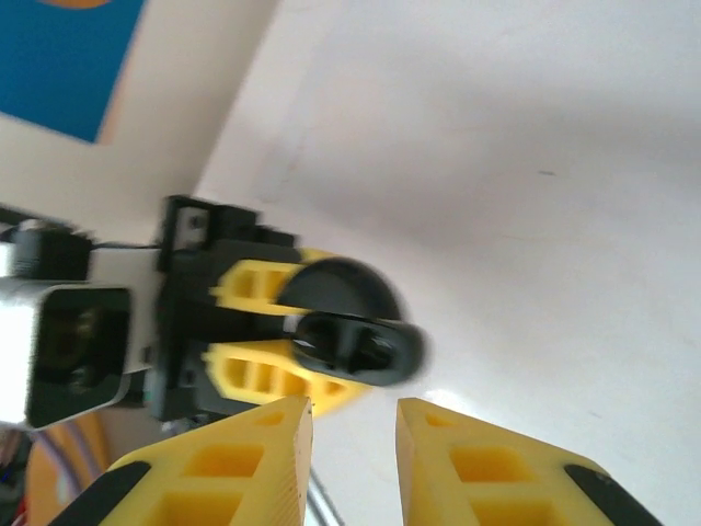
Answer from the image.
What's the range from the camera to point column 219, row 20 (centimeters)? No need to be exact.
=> 59 cm, roughly.
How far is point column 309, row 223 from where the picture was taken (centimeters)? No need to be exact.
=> That's 43 cm.
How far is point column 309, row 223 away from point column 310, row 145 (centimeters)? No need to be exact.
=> Roughly 9 cm in a straight line.
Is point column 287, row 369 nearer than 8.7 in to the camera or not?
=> yes
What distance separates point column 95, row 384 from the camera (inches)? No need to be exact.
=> 6 in from the camera.
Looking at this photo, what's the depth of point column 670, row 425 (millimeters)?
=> The depth is 205 mm.
